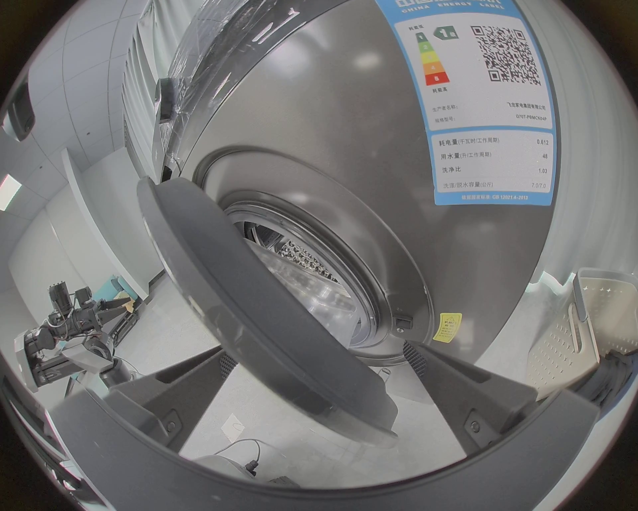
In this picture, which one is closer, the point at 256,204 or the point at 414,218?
the point at 414,218

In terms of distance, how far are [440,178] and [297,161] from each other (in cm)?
8.7

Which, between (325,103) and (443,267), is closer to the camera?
(325,103)

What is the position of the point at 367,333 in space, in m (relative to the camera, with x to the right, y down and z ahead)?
(0.067, 0.109, 0.224)

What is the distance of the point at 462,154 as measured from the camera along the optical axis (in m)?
0.056

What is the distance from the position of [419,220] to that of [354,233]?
50 millimetres

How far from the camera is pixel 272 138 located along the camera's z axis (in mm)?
103

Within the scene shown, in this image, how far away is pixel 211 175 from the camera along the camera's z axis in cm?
18.4

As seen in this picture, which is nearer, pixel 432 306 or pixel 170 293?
pixel 432 306

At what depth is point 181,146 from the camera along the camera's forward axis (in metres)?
0.163

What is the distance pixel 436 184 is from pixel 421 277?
68 millimetres

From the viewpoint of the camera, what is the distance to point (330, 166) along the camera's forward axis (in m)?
0.097

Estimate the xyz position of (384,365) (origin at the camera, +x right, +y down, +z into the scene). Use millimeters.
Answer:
(122, 207, 279)

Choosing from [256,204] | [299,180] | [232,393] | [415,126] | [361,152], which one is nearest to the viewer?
[415,126]

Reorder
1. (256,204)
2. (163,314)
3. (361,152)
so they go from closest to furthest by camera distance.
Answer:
(361,152)
(256,204)
(163,314)

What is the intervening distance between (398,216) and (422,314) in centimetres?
10.0

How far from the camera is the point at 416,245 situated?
0.330 ft

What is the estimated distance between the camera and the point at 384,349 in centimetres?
23.1

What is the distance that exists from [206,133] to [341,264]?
0.615 ft

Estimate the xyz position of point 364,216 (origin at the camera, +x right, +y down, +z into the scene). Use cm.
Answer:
(3.0, -2.6, 11.1)

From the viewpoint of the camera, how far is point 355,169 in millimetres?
91

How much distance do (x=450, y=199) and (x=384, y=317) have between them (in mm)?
148

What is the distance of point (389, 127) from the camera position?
0.067 m
